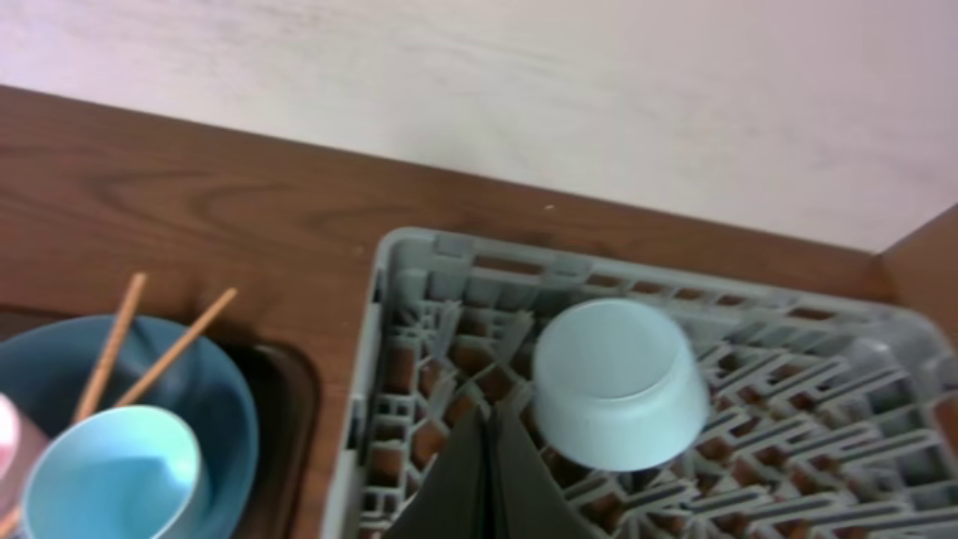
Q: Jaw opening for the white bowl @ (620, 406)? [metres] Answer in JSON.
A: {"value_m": 0.114}
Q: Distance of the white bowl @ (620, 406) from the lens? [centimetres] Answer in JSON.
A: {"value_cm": 32.0}
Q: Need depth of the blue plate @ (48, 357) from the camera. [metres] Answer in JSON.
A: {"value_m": 0.321}
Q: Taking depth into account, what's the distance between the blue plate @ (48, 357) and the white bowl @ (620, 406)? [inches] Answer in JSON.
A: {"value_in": 15.0}
